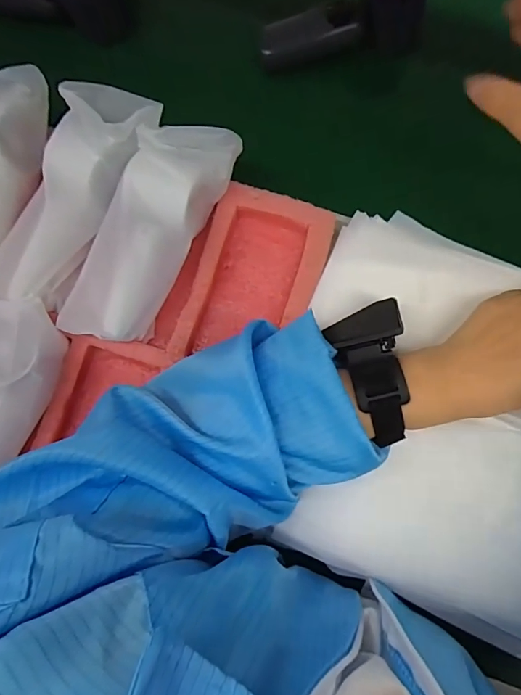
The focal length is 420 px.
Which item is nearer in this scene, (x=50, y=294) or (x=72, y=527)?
(x=72, y=527)

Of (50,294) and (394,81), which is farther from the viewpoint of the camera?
(394,81)

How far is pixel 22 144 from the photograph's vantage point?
0.347 metres

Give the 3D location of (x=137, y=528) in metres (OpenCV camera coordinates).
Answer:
(-0.065, 0.096, 0.226)

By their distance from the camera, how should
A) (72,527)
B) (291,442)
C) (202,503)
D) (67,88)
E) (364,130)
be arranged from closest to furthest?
(72,527) < (202,503) < (291,442) < (67,88) < (364,130)

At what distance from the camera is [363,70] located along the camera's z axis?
1.391ft

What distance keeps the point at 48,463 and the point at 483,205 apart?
38.9cm

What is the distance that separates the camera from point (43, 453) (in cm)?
23.8

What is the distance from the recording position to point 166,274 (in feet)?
1.146

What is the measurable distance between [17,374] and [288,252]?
0.238m

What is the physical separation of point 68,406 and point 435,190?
1.227ft

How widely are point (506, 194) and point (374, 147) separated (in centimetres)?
12.5

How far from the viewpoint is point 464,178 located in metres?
0.376

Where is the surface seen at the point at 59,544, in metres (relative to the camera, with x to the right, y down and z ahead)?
(-0.087, 0.086, 0.185)

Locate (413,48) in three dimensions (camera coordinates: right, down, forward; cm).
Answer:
(14.4, -28.2, 40.0)

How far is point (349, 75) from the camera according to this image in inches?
16.97

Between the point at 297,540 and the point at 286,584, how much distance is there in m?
0.062

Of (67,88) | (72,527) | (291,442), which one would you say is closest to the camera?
(72,527)

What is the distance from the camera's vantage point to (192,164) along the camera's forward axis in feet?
1.077

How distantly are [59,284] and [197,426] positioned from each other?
17.7 cm

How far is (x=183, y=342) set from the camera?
358 mm

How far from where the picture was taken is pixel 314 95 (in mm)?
440

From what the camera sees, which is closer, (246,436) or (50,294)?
(246,436)
